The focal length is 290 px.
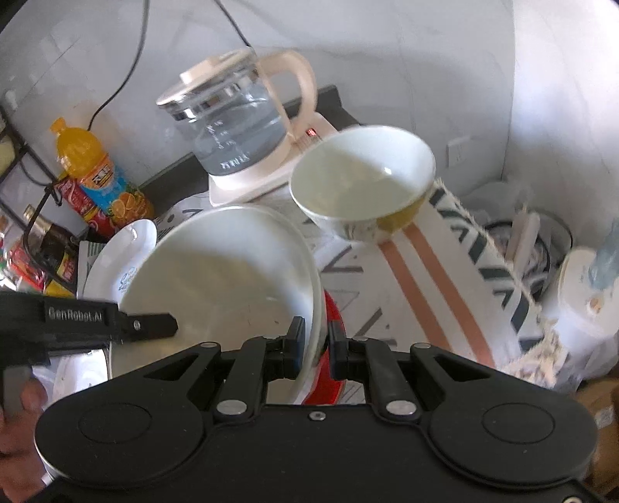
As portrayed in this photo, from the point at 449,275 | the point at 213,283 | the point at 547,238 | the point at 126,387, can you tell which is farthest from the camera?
the point at 547,238

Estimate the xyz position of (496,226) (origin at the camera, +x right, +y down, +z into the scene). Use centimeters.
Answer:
(48.9, -8.0, 67.5)

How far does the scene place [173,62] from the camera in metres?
0.368

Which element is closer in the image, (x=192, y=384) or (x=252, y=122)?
(x=192, y=384)

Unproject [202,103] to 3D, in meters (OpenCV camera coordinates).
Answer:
(-0.143, -0.189, 0.303)

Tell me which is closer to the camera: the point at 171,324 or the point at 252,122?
the point at 171,324

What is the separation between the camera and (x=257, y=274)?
0.188m

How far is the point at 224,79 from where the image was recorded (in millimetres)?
292

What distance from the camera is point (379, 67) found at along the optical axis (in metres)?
0.494

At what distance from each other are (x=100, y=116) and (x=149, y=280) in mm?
448

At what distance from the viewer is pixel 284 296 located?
0.601 ft

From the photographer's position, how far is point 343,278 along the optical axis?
29.6cm

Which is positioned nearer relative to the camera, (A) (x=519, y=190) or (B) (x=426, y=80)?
(B) (x=426, y=80)

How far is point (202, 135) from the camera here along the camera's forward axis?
0.335 meters

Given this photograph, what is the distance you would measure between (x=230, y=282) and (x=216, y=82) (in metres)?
0.255

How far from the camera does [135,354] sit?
15.4 cm

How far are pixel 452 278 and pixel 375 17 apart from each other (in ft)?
1.636

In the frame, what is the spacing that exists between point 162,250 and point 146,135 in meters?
0.420

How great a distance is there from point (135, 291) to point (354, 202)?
26.4 centimetres

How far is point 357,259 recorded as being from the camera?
0.305m

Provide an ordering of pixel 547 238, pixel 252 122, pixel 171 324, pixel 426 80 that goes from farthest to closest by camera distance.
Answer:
pixel 547 238
pixel 426 80
pixel 252 122
pixel 171 324

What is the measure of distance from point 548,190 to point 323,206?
0.804 metres

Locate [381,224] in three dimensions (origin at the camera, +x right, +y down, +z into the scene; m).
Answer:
(0.056, -0.027, 0.249)
